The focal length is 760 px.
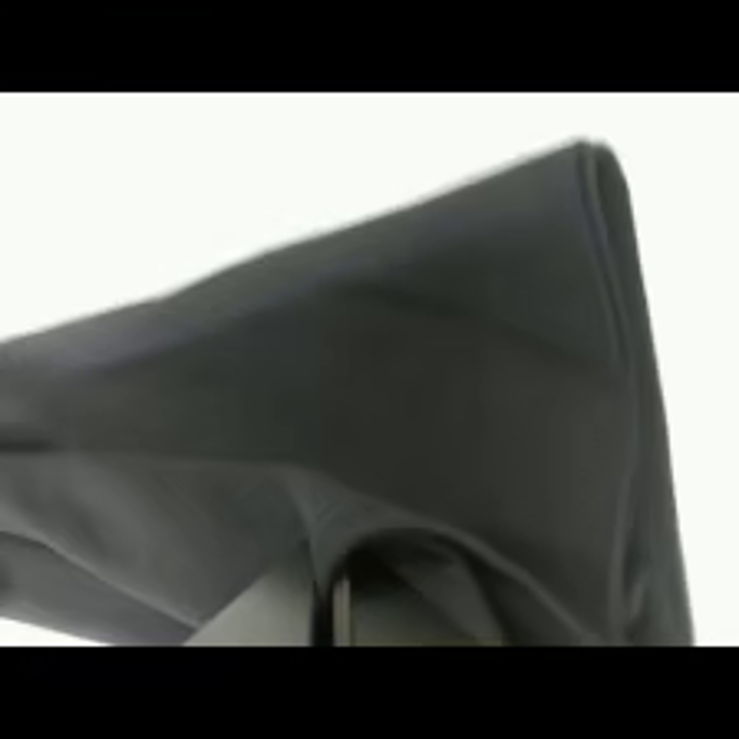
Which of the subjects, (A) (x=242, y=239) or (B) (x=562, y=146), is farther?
(A) (x=242, y=239)

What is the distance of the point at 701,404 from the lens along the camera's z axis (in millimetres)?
185

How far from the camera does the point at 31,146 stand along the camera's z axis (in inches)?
14.42

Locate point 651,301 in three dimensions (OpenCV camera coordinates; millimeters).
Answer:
(81, -27, 186)

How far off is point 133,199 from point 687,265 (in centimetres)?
22.7

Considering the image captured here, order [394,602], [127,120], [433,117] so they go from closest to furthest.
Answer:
[394,602], [433,117], [127,120]

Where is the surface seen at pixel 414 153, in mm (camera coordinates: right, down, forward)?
(27, -75, 222)

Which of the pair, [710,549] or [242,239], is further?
[242,239]

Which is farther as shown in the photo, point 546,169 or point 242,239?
point 242,239

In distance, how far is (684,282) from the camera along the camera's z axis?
0.594ft

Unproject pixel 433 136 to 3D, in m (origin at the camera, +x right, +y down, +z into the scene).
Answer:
(0.032, -0.078, 0.216)

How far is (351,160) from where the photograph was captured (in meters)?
0.238

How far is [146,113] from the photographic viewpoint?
303 mm

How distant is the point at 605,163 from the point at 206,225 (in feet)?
0.518

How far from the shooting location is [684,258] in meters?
0.180

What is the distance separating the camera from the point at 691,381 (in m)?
0.185

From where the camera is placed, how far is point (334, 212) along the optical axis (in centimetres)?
24.7

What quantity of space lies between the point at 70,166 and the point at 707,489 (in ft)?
0.969

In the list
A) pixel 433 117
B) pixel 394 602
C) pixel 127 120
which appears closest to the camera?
pixel 394 602

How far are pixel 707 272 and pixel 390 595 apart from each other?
4.18 inches

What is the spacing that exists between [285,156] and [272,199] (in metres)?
0.016

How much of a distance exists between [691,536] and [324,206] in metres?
0.148

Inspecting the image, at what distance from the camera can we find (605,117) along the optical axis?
0.183m
